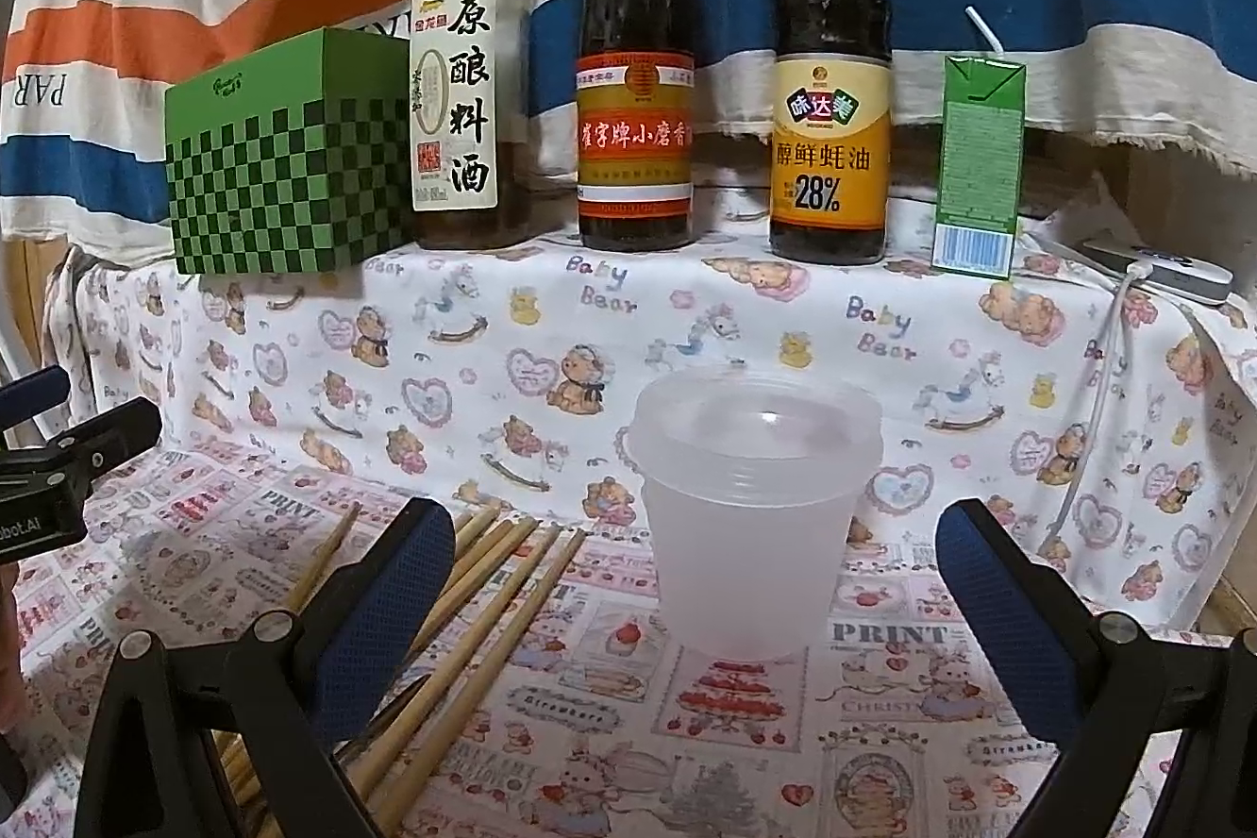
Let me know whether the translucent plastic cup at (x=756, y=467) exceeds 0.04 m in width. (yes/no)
yes
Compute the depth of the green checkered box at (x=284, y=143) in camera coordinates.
0.242 m
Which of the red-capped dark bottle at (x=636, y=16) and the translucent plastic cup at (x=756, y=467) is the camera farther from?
the red-capped dark bottle
